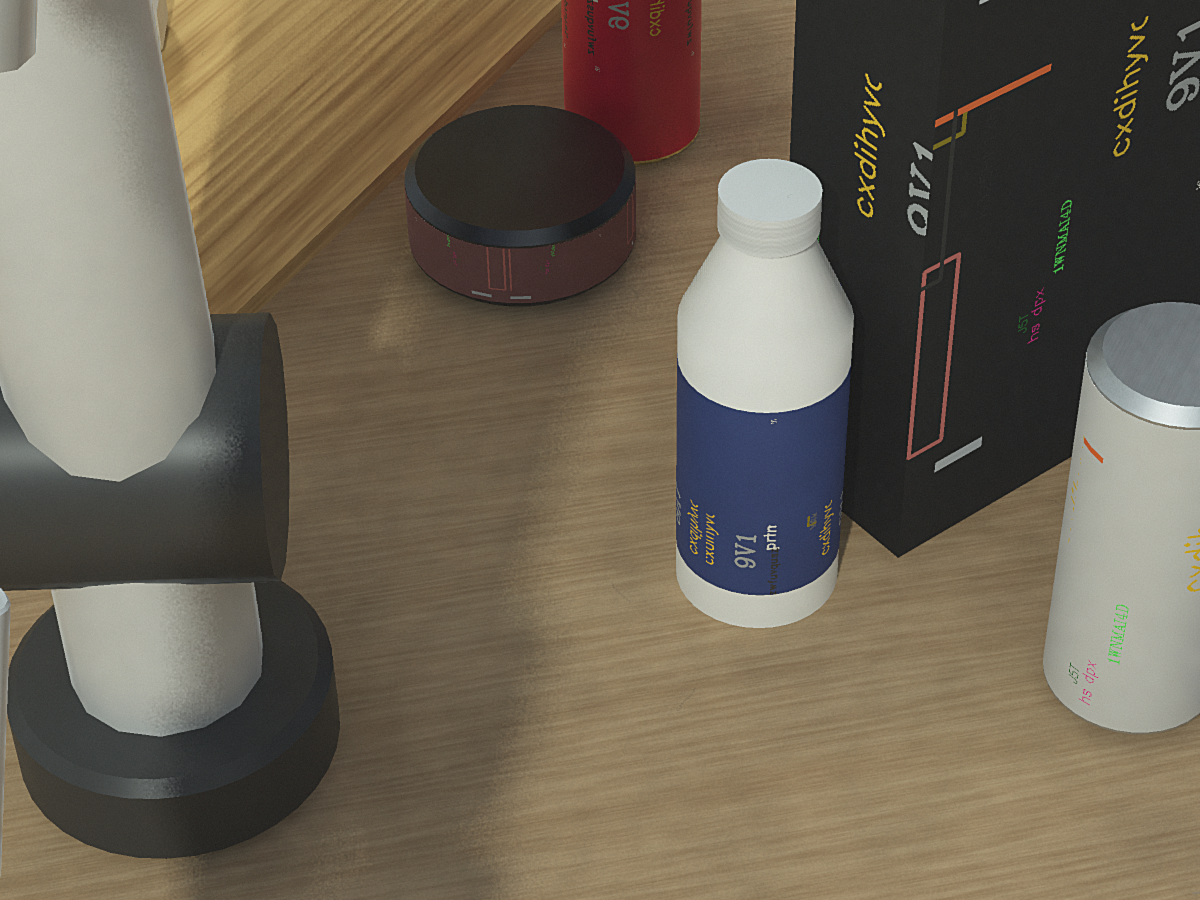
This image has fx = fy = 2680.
depth of the bottle at pixel (762, 405) = 79.3 cm
more distant of point (598, 257) / point (155, 419) = Point (598, 257)
measured distance the can at pixel (1132, 530) to the bottle at pixel (762, 405) = 11.4 cm
deeper of point (157, 20) and the can at pixel (1132, 530) = Point (157, 20)
depth reading for point (483, 727) = 82.8 cm
camera depth of point (792, 561) = 84.0 cm
point (20, 602) camera range = 87.1 cm
point (17, 413) depth (from camera) = 70.2 cm
